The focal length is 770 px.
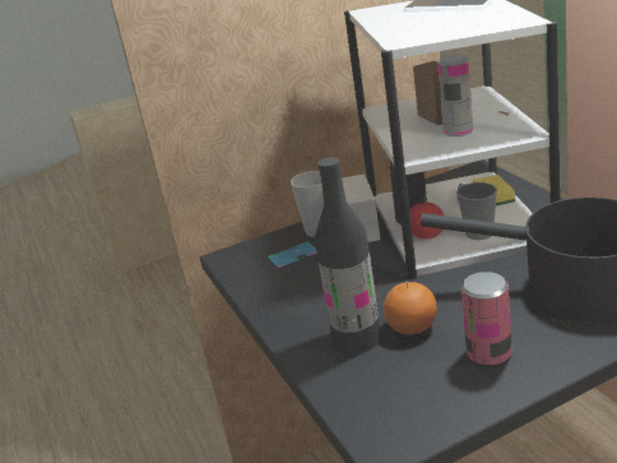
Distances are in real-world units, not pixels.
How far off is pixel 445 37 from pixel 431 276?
41.1 centimetres

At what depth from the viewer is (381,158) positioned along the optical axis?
1.822m

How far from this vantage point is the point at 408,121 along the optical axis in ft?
4.669

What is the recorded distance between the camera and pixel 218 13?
153.9 cm

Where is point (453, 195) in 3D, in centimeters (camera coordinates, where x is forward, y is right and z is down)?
(155.8, 29.7, -7.3)

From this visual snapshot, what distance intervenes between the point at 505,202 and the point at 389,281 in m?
0.322

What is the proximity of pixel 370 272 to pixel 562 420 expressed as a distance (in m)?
1.127

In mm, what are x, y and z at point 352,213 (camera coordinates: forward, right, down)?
(1096, 63, -25)

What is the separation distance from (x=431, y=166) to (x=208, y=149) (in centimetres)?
57.1

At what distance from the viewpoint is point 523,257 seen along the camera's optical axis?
1333 millimetres

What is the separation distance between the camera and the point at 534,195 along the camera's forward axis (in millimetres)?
1532

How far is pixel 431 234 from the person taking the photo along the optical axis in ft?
4.545

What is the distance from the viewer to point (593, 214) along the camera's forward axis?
4.117ft

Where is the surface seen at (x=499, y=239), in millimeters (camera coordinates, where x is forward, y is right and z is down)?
(1373, 346, 15)

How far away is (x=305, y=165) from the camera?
1.745 meters

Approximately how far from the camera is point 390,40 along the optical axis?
120.5 centimetres

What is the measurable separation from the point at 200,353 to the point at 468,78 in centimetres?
155.5
